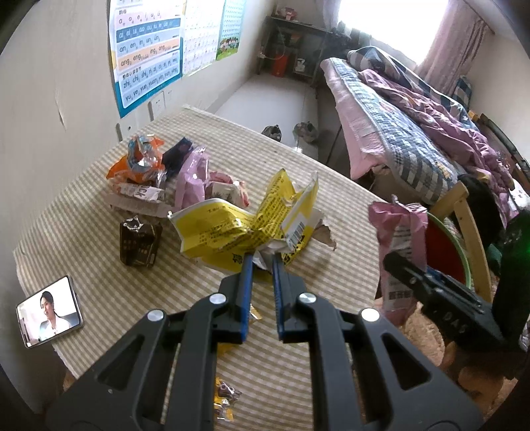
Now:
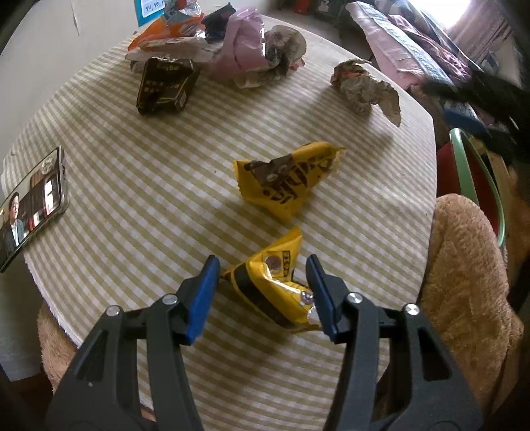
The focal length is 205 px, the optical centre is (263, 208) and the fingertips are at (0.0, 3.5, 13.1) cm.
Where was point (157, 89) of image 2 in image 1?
[132, 246]
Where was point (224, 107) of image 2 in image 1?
[183, 262]
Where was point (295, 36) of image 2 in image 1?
[232, 193]
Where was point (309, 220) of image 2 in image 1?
[245, 359]
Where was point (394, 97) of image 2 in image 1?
[326, 230]
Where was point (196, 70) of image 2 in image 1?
[158, 233]
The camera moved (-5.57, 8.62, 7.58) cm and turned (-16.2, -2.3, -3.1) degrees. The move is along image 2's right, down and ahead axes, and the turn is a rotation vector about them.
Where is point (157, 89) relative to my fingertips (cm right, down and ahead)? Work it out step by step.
Same point in image 1: (132, 246)
Lens distortion: too large to triangulate
Estimated depth ≈ 13.9 cm
Right of the camera ≈ -9.4 cm
Down from the camera ≈ -10.4 cm
Offset = (right, down, depth) - fingertips = (-9.4, -10.4, 13.9) - (0.0, 3.5, 13.1) = (-9.4, -13.9, 0.8) cm
Would the fingertips close on that exact spot? no
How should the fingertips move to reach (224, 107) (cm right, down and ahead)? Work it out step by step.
Same point in image 1: (183, 262)
Lens distortion: too large to triangulate
Estimated depth ≈ 17.0 cm
Right of the camera ≈ -3.6 cm
Down from the camera ≈ -9.3 cm
Offset = (right, down, depth) - fingertips = (-3.6, -9.3, 17.0) - (0.0, 3.5, 13.1) = (-3.6, -12.8, 3.9) cm
Would the fingertips close on that exact spot? no
